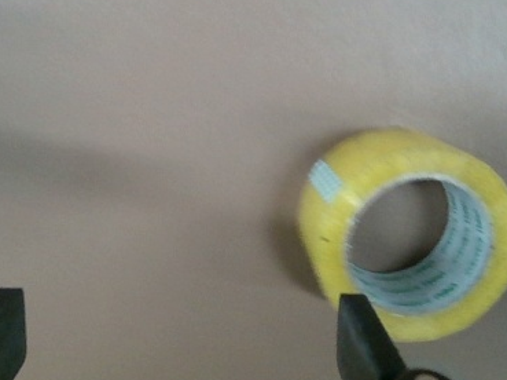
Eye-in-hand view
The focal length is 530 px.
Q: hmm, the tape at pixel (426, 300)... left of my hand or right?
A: right
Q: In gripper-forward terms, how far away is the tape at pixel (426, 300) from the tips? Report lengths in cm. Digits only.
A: 12.5
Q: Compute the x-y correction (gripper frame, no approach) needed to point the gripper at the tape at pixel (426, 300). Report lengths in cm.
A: right 12.7, down 4.9
